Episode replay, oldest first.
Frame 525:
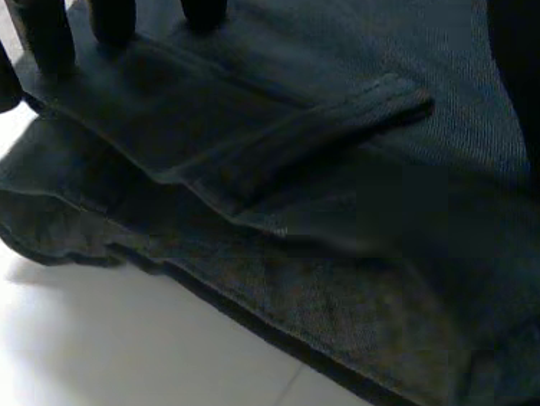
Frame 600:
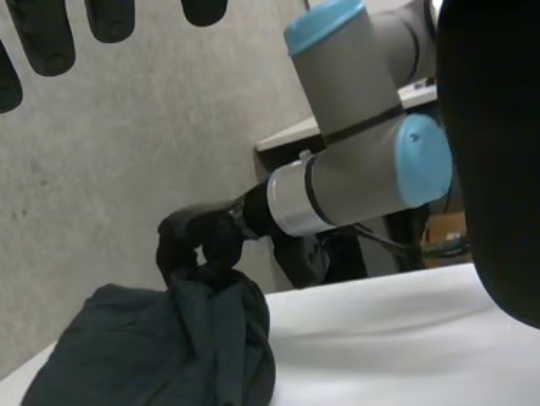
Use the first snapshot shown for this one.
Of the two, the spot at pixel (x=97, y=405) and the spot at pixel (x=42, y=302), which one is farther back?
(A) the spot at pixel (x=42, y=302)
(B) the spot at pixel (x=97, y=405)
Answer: A
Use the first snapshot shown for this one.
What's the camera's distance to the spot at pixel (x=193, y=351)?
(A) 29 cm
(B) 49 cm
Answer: A
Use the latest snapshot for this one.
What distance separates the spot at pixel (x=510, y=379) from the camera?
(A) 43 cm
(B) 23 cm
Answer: A
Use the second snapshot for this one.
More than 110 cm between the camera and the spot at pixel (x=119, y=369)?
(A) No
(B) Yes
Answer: A
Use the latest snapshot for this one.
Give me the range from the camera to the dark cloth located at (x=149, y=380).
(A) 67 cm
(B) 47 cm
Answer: B
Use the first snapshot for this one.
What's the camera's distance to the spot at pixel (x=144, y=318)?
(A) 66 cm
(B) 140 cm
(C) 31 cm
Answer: C
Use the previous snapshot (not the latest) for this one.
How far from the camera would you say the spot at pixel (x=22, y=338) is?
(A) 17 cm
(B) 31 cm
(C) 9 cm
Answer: B
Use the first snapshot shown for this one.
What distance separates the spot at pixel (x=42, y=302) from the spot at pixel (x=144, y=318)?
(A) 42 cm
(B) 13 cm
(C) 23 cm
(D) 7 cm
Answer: D
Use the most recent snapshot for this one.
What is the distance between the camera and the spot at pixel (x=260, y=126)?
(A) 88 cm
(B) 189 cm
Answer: B
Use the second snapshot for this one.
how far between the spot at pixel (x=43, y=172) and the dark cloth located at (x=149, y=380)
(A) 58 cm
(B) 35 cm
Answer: A
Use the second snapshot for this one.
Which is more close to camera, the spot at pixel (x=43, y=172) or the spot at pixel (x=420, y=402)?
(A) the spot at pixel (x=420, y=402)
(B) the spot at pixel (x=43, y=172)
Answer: A
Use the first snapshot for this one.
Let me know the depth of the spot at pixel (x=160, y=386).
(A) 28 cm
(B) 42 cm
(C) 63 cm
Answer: A
